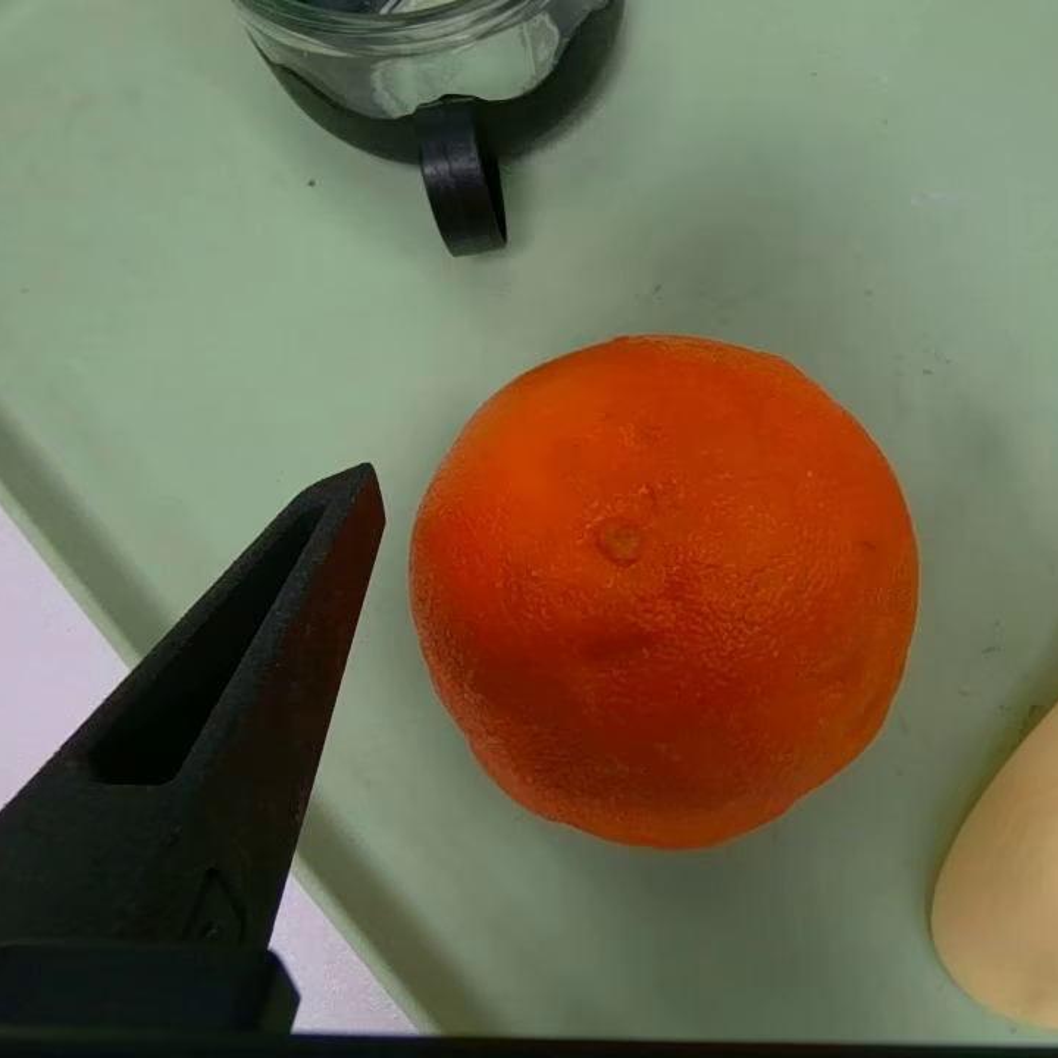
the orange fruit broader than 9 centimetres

nope

